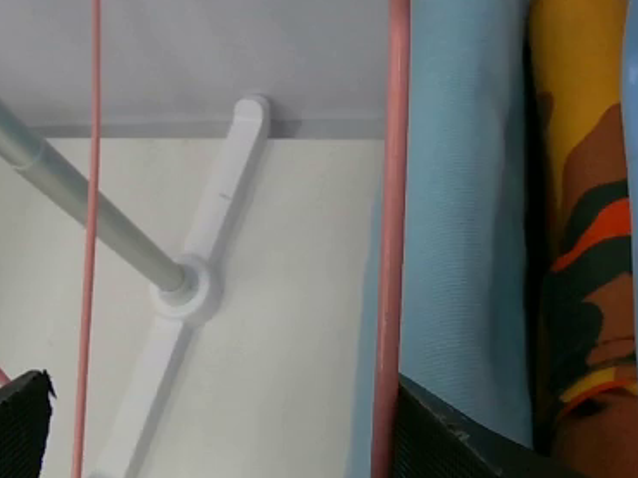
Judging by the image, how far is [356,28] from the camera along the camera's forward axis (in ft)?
1.676

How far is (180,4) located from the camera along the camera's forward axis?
0.511m

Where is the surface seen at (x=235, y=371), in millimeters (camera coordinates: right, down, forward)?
(-67, 107, 533)

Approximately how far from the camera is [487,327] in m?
0.210

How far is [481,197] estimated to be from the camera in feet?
0.745

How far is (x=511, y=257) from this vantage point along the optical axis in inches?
9.39

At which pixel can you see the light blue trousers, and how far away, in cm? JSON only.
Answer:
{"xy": [459, 201], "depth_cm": 22.2}

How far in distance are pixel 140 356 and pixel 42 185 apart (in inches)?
8.64

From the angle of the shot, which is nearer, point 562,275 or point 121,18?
point 562,275

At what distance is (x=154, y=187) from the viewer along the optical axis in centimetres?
63.1

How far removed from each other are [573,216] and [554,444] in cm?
7.6

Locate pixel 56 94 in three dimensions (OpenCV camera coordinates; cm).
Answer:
(-26.2, -14.5, 65.5)

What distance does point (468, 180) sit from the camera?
22.7 cm

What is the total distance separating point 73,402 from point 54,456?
1.88 inches

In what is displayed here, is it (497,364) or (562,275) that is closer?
(497,364)

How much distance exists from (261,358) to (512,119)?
322 millimetres

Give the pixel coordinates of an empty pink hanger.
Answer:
[87, 304]

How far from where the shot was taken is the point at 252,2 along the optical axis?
1.636ft

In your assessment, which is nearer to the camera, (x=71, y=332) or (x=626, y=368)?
(x=626, y=368)
